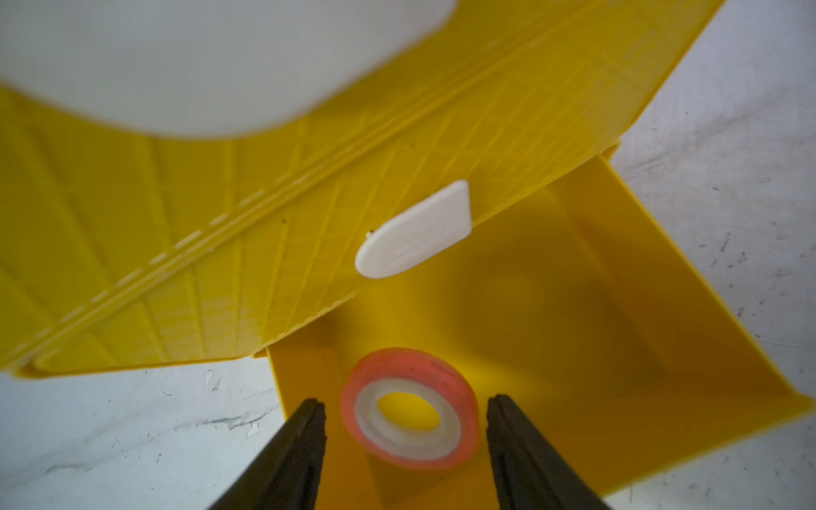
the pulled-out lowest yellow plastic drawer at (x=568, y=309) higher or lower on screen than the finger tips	Higher.
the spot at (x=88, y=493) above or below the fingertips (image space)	Below.
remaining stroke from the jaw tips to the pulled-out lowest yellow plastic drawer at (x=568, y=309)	8 cm.
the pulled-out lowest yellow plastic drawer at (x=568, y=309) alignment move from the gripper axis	Right by 10 cm / down by 2 cm.
